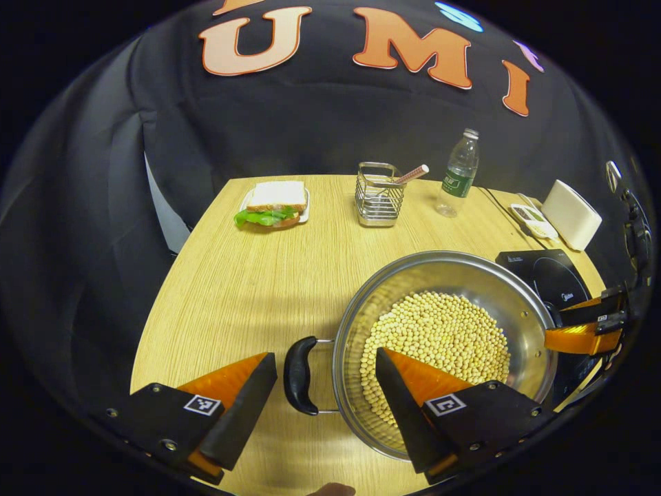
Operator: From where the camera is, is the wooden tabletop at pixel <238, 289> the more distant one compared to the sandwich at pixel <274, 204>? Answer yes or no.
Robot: No
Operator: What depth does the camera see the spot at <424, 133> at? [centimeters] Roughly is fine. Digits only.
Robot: 46
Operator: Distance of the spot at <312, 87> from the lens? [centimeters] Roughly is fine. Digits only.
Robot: 36
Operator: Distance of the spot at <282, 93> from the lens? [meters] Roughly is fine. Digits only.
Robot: 0.37
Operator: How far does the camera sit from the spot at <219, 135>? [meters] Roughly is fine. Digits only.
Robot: 0.43
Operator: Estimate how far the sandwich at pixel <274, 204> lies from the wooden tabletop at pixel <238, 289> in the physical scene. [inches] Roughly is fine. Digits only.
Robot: 6
